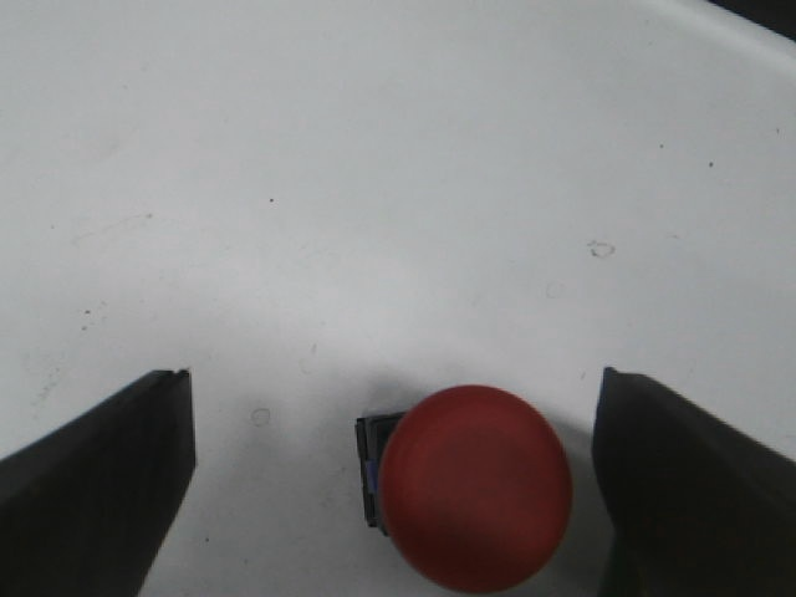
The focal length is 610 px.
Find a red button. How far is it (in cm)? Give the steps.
Pixel: (474, 473)
Opposite edges: (379, 488), (571, 488)
Size in pixels = 571 - 379 = 192 px
Physical size ≈ 3.9 cm
Depth = focal length × physical size / size in pixels = 610 × 3.9 / 192 = 12.4 cm
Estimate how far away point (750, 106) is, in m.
0.244
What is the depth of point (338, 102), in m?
0.220
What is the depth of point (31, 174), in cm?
19.8
